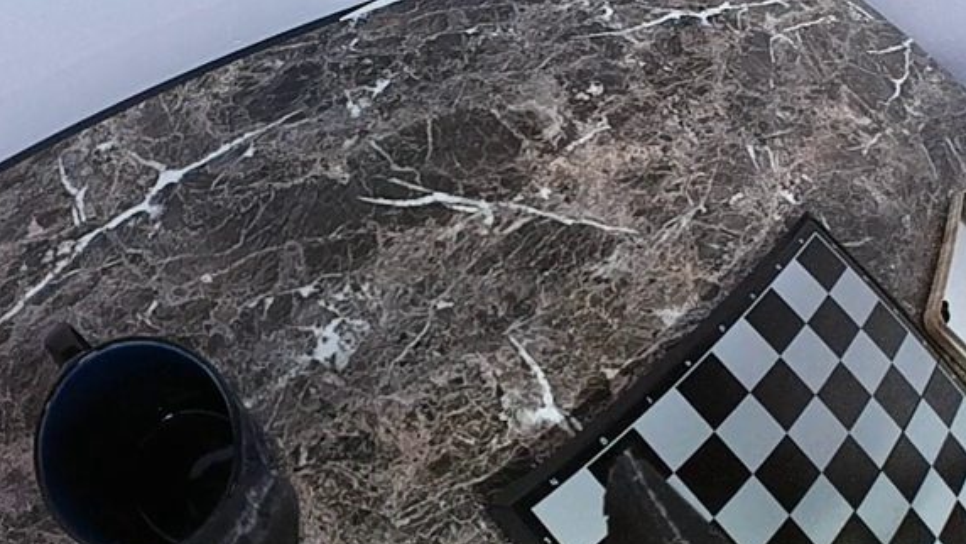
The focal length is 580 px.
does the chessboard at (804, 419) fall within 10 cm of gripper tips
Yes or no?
no
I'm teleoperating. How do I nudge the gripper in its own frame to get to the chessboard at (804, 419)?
19.3 cm to the right, then 12.9 cm down, then 11.9 cm forward
